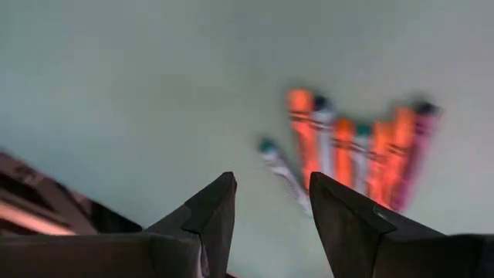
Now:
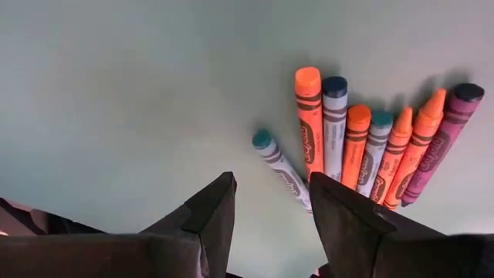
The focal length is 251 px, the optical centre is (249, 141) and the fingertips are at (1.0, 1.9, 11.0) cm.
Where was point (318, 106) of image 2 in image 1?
[310, 120]
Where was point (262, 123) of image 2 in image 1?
[265, 133]
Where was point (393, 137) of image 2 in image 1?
[374, 147]
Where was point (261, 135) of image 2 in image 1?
[264, 142]
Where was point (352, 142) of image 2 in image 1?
[340, 150]
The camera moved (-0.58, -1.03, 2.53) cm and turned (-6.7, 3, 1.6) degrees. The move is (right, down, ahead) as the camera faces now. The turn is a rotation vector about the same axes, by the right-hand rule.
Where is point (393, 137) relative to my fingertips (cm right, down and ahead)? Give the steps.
Same point in image 1: (374, 147)
Lens distortion: small
With the camera's turn undone = (374, 147) rotated by (6.7, -3, -1.6) degrees = (358, 115)
Shift in x = 358 - 393 = -35 px
Pixels from centre = 358 - 249 = 109 px
Depth = (focal length × move right - pixels from centre × move ahead) / shift = (251 × (-0.58) - 109 × 2.53) / (-35) = (-145.58 - 275.77) / (-35) = -421.35 / (-35) = 12.0 cm
Right of the camera = (x - centre x) × depth / focal length = (393 - 249) × 12.0 / 251 = 6.9 cm
Down from the camera = (y - centre y) × depth / focal length = (137 - 141) × 12.0 / 251 = -0.2 cm
From the fingertips = (right, down, depth) - fingertips = (6.9, -0.2, 12.0) - (1.0, 1.9, 11.0) = (5.9, -2.1, 1.0) cm
Would the fingertips close on that exact spot? no
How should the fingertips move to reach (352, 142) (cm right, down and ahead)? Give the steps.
Same point in image 1: (340, 150)
Lens distortion: small
With the camera's turn undone = (340, 150) rotated by (6.7, -3, -1.6) degrees = (325, 118)
Shift in x = 325 - 352 = -27 px
Pixels from centre = 325 - 249 = 76 px
Depth = (focal length × move right - pixels from centre × move ahead) / shift = (251 × (-0.58) - 76 × 2.53) / (-27) = (-145.58 - 192.28) / (-27) = -337.86 / (-27) = 12.5 cm
Right of the camera = (x - centre x) × depth / focal length = (352 - 249) × 12.5 / 251 = 5.1 cm
Down from the camera = (y - centre y) × depth / focal length = (142 - 141) × 12.5 / 251 = 0.0 cm
From the fingertips = (right, down, depth) - fingertips = (5.1, 0.0, 12.5) - (1.0, 1.9, 11.0) = (4.1, -1.9, 1.5) cm
Would the fingertips close on that exact spot? no
